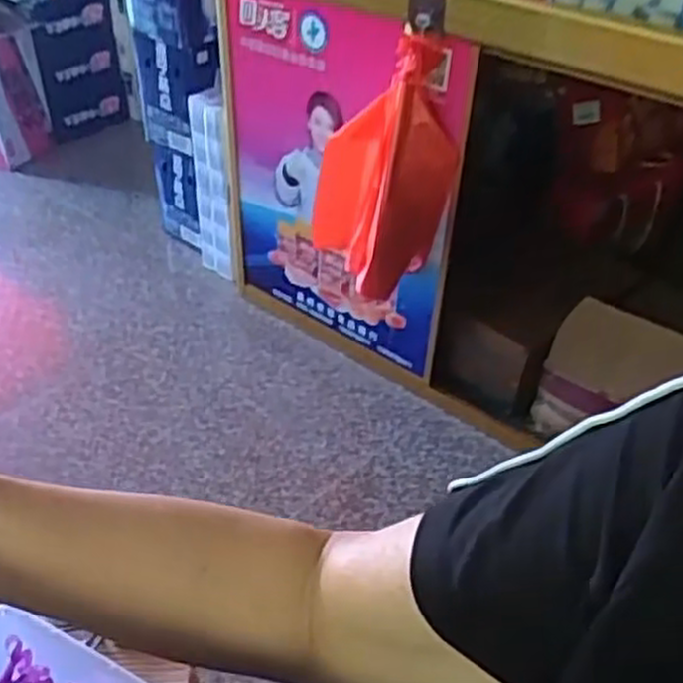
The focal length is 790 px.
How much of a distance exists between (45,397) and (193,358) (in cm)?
34.8

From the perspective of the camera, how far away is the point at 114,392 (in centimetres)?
173.1

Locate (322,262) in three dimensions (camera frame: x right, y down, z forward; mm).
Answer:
(-51, -154, 1793)

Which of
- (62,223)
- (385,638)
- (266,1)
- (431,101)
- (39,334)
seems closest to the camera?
(385,638)

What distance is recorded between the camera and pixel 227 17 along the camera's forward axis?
1.693 metres

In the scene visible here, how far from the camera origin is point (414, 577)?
308 mm

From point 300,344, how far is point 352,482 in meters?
0.482

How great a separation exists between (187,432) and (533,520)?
1421 mm

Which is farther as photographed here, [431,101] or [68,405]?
[68,405]

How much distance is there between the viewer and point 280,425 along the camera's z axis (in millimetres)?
1657

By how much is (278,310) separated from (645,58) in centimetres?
103.9

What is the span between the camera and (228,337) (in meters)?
1.927

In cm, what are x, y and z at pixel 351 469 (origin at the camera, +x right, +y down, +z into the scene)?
(1.7, 25.9, 155.3)

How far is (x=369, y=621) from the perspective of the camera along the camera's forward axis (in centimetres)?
33.9

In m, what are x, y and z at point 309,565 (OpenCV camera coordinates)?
(-0.017, 0.114, 0.385)

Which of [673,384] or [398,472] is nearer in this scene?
[673,384]

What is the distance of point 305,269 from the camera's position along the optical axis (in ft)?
6.100

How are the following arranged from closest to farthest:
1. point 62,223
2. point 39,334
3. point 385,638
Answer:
point 385,638 < point 39,334 < point 62,223

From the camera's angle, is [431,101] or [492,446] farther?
[492,446]

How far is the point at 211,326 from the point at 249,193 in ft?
1.043

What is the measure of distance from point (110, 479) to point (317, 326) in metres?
0.633

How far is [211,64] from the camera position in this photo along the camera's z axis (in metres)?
2.021

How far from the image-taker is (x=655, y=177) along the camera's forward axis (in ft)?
6.820
